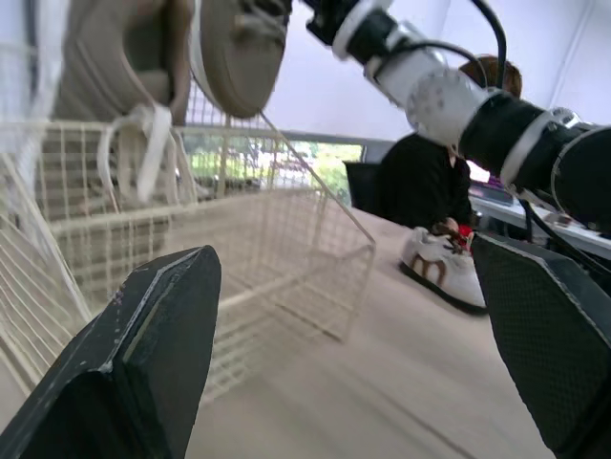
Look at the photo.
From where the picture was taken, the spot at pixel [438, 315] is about 461 mm away.
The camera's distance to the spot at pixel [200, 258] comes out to 84 mm.
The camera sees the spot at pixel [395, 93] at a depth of 333 mm.
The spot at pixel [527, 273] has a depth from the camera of 75 mm.
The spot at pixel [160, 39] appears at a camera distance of 269 mm.
